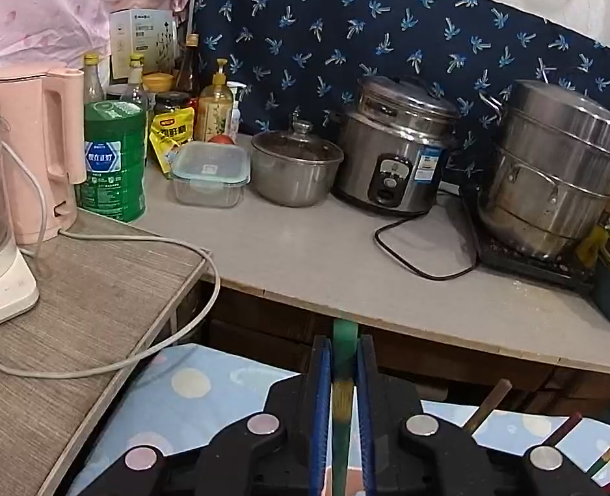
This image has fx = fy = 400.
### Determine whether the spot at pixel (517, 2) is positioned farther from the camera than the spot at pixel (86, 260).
yes

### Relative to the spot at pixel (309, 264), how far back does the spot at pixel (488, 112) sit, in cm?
27.9cm

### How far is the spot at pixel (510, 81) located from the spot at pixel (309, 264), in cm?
71.6cm

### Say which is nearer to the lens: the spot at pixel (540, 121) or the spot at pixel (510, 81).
the spot at pixel (540, 121)

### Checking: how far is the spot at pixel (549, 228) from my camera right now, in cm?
65.6cm

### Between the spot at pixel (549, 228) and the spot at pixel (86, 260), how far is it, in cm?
78.3cm

